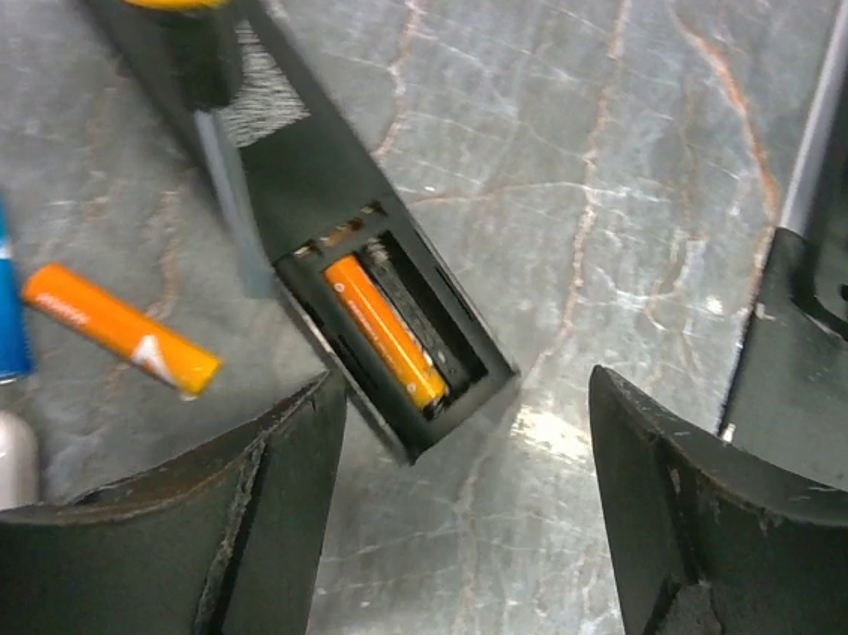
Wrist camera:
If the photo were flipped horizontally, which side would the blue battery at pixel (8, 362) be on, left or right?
Right.
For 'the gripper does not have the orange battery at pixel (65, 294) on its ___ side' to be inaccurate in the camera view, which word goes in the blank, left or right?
Left.
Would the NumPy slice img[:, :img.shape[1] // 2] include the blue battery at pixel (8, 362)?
Yes.
